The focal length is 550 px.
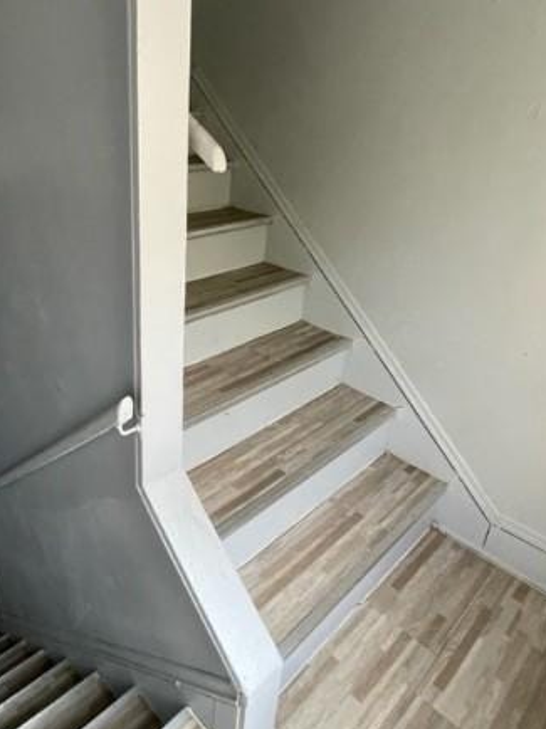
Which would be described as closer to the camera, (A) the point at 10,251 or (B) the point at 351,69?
(A) the point at 10,251

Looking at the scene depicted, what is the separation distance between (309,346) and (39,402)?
3.71 feet

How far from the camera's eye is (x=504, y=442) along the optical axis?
2.14 metres

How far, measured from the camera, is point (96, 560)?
5.40 ft

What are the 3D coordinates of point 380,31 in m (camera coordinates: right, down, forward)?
(0.38, -1.20, 1.94)

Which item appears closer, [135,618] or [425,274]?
[135,618]

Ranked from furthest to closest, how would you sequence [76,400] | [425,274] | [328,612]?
[425,274] > [328,612] > [76,400]

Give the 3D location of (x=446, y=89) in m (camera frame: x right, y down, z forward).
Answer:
(0.57, -0.93, 1.87)

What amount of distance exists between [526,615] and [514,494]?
1.30 ft

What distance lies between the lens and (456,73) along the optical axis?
183 cm

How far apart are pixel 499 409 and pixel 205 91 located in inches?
72.5

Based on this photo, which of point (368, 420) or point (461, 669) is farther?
point (368, 420)

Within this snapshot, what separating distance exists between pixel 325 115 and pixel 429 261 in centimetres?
72

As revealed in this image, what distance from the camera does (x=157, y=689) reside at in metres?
1.60

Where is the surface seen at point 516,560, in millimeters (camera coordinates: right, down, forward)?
(870, 697, 2253)

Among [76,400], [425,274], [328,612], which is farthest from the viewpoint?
[425,274]

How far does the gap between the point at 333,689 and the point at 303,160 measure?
1.88 metres

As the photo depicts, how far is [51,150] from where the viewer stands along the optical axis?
3.89ft

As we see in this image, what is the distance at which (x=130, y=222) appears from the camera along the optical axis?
1045 mm

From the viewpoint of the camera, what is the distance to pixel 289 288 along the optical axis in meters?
2.37

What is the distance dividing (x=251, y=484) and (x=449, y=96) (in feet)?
4.78

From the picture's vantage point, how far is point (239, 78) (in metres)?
2.36

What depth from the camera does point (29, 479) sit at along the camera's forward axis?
1835 mm
